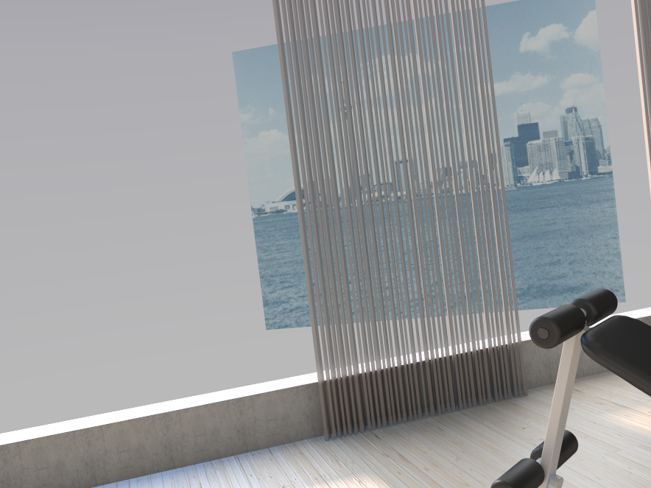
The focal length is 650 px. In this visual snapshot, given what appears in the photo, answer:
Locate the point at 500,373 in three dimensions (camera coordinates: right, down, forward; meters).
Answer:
(0.92, 0.68, 3.43)

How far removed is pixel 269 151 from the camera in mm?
33912

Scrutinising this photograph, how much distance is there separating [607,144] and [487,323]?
30080 millimetres

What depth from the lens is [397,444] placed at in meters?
2.92

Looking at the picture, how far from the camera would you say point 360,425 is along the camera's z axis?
3.12 m

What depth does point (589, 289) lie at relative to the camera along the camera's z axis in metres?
31.0

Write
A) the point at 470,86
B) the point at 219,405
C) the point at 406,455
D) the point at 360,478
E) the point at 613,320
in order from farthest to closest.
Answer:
the point at 470,86
the point at 219,405
the point at 406,455
the point at 360,478
the point at 613,320

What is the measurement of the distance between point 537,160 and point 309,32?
2996 cm

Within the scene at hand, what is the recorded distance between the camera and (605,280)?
3081 centimetres

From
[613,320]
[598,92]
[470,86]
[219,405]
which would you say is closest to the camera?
[613,320]

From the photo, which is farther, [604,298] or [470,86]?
[470,86]

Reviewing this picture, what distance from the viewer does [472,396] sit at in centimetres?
330

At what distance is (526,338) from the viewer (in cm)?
351

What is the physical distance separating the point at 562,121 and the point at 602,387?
97.4 feet

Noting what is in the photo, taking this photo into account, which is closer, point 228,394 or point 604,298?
point 604,298

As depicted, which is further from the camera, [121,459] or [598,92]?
[598,92]

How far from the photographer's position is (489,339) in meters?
3.32

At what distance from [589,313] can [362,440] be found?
4.99 feet

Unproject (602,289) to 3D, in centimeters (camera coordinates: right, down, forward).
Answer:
(81, 13, 192)

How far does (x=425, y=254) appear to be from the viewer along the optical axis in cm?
321

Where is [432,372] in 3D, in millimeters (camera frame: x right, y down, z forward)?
(535, 639, 3271)

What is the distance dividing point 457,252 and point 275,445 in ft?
4.22

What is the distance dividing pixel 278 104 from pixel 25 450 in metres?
31.9
